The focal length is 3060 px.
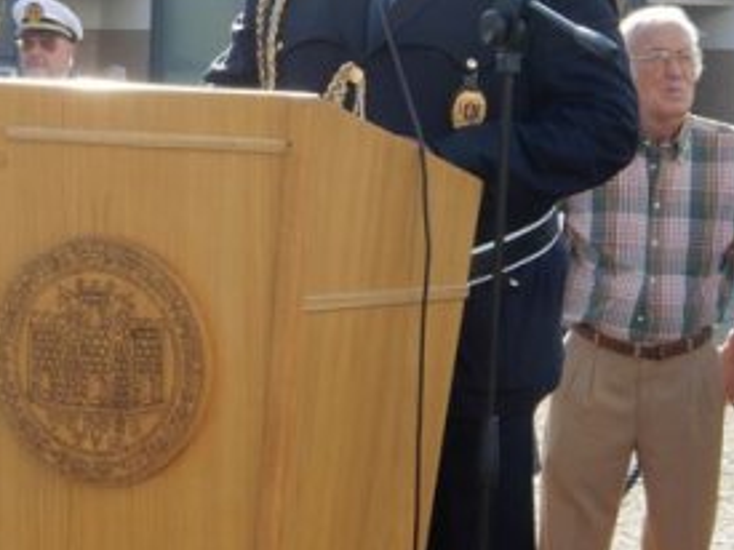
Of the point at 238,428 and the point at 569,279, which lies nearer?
the point at 238,428

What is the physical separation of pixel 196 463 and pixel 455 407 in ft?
2.98

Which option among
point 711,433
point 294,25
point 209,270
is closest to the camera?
point 209,270

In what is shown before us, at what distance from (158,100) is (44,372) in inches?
16.6

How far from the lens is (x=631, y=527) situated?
10986 mm

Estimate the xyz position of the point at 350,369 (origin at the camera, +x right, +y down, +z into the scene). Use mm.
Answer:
(-23, 136, 4410)

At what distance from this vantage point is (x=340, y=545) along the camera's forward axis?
448 centimetres

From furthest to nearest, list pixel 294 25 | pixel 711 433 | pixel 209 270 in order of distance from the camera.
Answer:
pixel 711 433, pixel 294 25, pixel 209 270

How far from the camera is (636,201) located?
7163 mm

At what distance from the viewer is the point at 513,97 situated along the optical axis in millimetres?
5014

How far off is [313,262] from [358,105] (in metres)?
0.82

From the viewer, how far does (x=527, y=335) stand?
5300 mm

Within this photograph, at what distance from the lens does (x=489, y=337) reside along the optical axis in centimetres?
505

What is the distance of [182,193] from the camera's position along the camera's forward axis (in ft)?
13.9

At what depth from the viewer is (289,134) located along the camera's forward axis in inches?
166

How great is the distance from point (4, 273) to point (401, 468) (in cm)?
73

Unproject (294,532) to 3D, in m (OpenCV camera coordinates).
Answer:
(-0.10, 0.36, 4.33)

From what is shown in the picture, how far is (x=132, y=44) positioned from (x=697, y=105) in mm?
5754

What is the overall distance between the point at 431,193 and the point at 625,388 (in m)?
2.62

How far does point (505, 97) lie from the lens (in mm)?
4654

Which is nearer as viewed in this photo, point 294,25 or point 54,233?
point 54,233

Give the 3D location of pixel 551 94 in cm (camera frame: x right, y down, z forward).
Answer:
(31, -30, 511)

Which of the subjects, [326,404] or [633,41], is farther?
[633,41]
